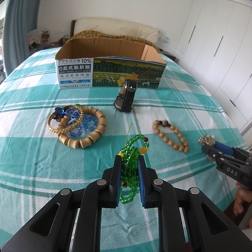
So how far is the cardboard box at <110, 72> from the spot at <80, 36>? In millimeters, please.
1980 mm
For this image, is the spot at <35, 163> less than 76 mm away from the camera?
no
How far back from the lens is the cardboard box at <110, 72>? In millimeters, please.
260 mm
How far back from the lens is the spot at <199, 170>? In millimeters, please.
183 mm
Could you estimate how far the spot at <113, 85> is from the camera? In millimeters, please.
293 mm
